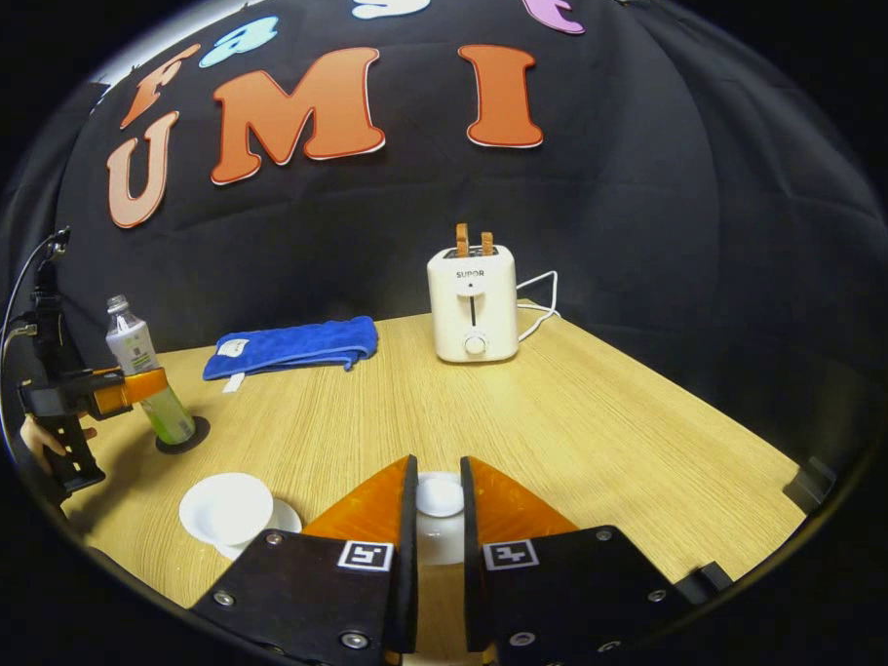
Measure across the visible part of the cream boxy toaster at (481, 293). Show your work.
True span ≈ 12.3 cm
Endpoints: (430, 295), (515, 292)
Span in the image = √((515 − 430)² + (295 − 292)²) = 85 px
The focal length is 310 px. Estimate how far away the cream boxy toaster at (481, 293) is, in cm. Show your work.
Distance from the camera = focal length × true span ÷ span in the image = 310 × 12.3 ÷ 85 = 44.9 cm
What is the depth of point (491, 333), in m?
0.443
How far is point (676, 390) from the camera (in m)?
0.283
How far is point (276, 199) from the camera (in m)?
0.557
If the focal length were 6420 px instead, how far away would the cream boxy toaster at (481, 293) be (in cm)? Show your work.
Distance from the camera = focal length × true span ÷ span in the image = 6420 × 12.3 ÷ 85 = 929.0 cm
